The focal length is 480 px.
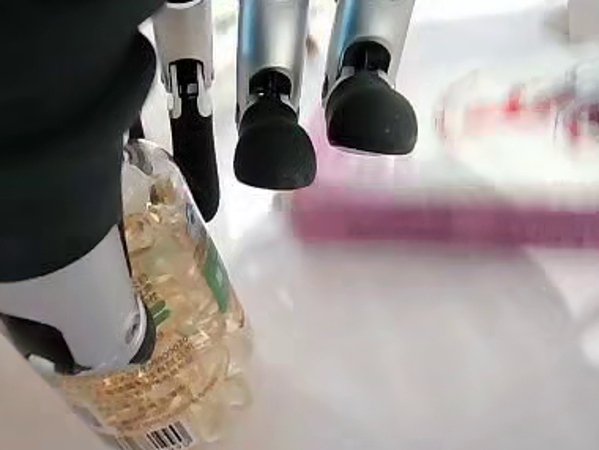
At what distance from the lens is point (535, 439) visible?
4.86 inches

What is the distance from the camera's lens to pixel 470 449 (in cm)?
12.5

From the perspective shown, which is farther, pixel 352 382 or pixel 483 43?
pixel 483 43

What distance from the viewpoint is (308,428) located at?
0.451 ft

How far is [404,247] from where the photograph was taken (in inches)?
6.72

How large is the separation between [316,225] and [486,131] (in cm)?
6.3

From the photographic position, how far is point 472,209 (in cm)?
15.5

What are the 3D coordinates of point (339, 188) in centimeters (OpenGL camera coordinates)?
(1.3, 1.2, -16.5)

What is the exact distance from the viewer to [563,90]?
16.3cm

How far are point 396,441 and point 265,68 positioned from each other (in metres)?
0.099

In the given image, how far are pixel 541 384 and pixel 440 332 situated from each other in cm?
2.7

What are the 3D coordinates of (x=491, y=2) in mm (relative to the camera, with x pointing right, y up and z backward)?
(99, 117, -269)

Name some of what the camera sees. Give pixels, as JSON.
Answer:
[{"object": "bottle", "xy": [186, 356]}]

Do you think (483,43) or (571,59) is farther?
(483,43)

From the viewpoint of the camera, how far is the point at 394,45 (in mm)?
115

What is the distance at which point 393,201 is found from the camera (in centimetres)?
16.1

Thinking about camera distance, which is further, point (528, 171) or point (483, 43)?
point (483, 43)

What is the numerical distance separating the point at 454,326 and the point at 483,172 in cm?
4.5
